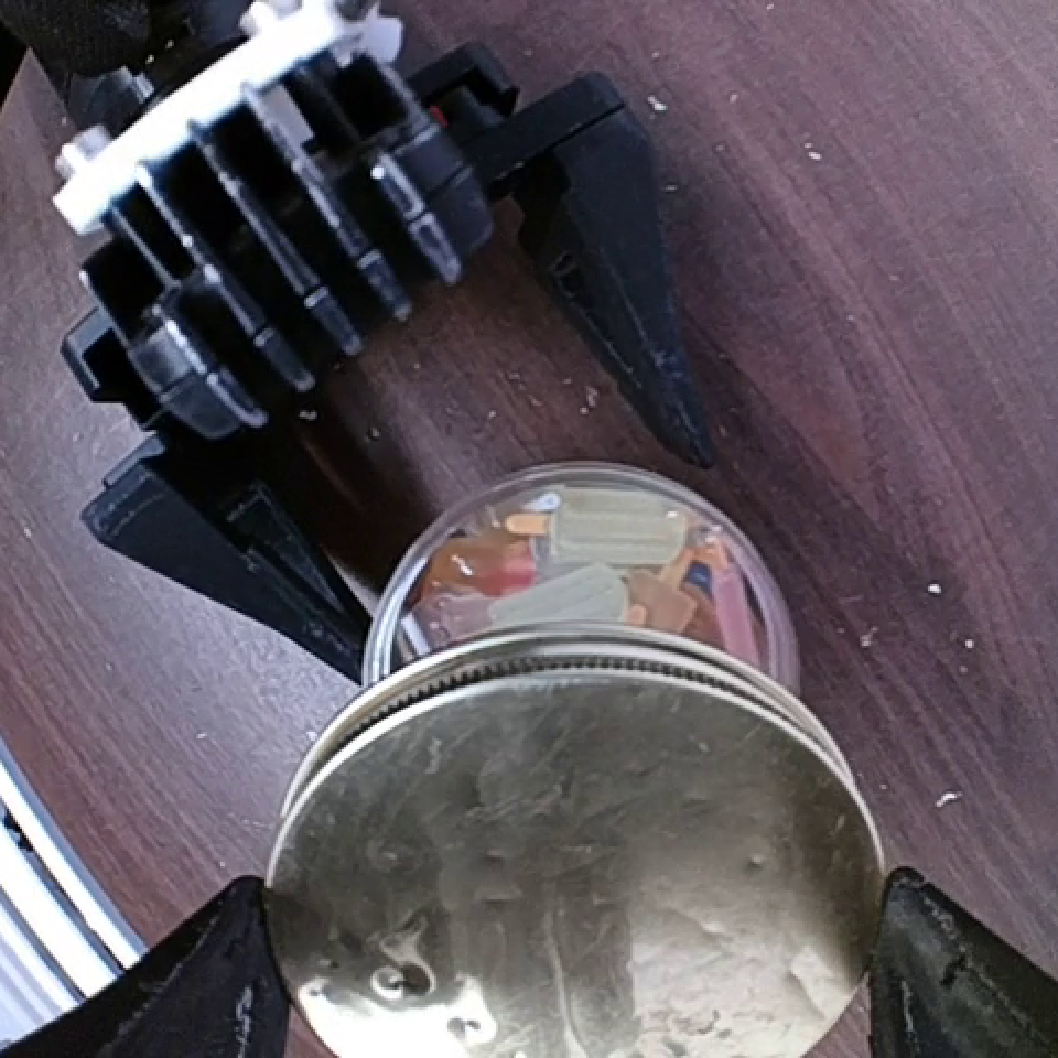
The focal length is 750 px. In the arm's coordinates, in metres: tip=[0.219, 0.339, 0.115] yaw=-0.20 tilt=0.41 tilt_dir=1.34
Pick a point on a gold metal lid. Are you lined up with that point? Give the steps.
Gold metal lid: at (580, 843)
Where the gripper would land: (576, 924)
Offset right in the picture ≈ 0.001 m
Offset up in the picture ≈ 0.019 m
Picture right, in the arm's axes = (cos(yaw), sin(yaw)) = (cos(-0.20), sin(-0.20)) = (0.980, -0.199)
Picture up, in the arm's axes = (-sin(yaw), cos(yaw)) = (0.199, 0.980)
Move = offset right × picture right + offset up × picture up = 0.001 × (0.980, -0.199) + 0.019 × (0.199, 0.980) = (0.005, 0.018) m
Goal = tip + move = (0.219, 0.339) + (0.005, 0.018) = (0.224, 0.357) m
Length of the move = √(0.005² + 0.018²) = 0.019 m
Lined up (within 0.02 m)? 0.019 < 0.02, so yes
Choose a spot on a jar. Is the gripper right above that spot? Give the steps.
Jar: at (565, 541)
Where the gripper would land: (576, 924)
Offset right in the picture ≈ 0.000 m
Offset up in the picture ≈ 0.052 m
Picture right, in the arm's axes = (cos(yaw), sin(yaw)) = (cos(-0.20), sin(-0.20)) = (0.980, -0.199)
Picture up, in the arm's axes = (-sin(yaw), cos(yaw)) = (0.199, 0.980)
Move = offset right × picture right + offset up × picture up = 0.000 × (0.980, -0.199) + 0.052 × (0.199, 0.980) = (0.010, 0.051) m
Goal = tip + move = (0.219, 0.339) + (0.010, 0.051) = (0.229, 0.390) m
Length of the move = √(0.010² + 0.051²) = 0.052 m
Lined up (within 0.02 m)? 0.052 ≥ 0.02, so no
